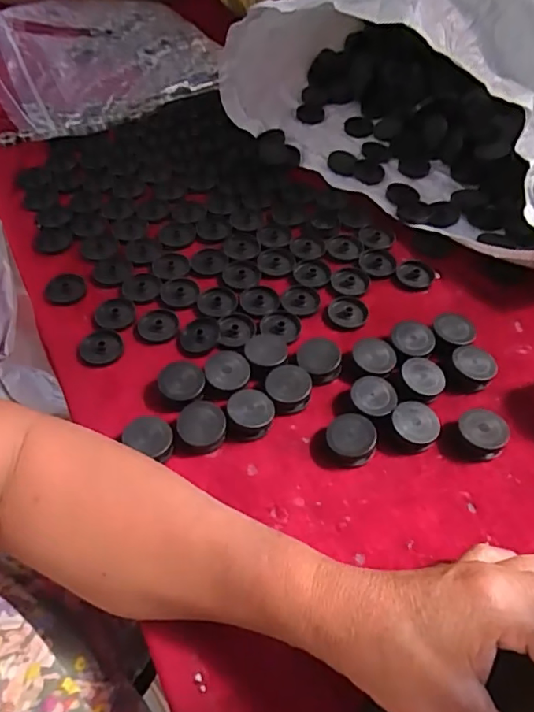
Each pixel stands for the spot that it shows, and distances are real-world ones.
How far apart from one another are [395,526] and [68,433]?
21.0cm

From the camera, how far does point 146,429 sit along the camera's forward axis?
1.175 feet

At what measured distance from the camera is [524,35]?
0.422m

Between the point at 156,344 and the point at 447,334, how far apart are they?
0.749 feet

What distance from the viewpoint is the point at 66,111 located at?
594mm

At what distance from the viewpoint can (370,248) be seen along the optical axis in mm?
478

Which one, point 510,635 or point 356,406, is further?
point 356,406

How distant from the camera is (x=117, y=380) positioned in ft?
1.326

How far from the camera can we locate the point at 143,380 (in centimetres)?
40.3

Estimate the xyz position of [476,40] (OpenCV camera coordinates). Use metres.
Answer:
(0.173, -0.260, 0.434)

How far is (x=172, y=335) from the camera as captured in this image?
1.392 feet

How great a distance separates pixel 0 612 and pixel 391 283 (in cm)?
37.5

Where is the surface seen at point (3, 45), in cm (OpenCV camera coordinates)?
(-28.1, -33.2, 56.2)

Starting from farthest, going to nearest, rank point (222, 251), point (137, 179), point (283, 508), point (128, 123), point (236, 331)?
1. point (128, 123)
2. point (137, 179)
3. point (222, 251)
4. point (236, 331)
5. point (283, 508)

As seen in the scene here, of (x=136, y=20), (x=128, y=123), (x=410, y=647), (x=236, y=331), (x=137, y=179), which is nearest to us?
(x=410, y=647)

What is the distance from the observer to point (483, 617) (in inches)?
8.94

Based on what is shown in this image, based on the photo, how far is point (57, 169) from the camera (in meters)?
0.551

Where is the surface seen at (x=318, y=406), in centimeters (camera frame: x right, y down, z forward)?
(3.8, 3.7, 38.8)

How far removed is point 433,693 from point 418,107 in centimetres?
54.0

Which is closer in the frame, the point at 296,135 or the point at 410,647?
the point at 410,647

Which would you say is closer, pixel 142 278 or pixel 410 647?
pixel 410 647

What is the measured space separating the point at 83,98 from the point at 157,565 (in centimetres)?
53.2

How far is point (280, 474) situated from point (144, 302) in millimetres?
190
